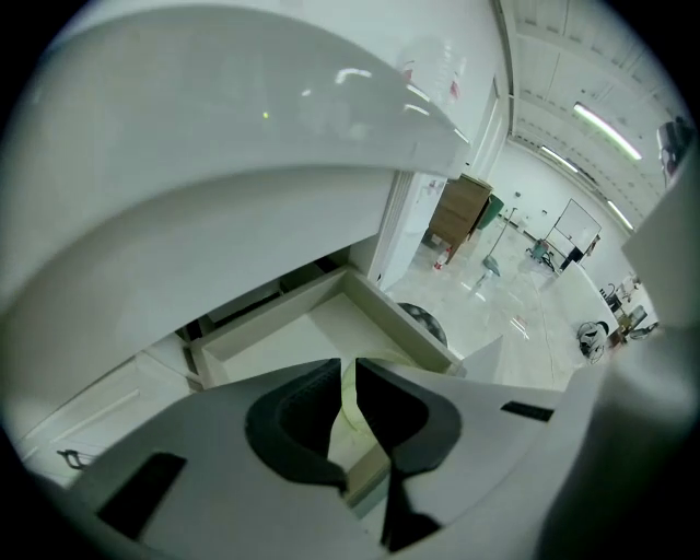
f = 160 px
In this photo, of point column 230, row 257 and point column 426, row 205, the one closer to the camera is point column 230, row 257.
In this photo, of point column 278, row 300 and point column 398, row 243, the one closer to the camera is point column 278, row 300.
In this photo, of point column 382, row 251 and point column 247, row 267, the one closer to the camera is point column 247, row 267.
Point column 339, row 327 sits 24cm from the camera.
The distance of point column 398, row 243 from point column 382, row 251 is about 54cm.
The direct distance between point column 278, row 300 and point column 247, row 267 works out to 10cm.
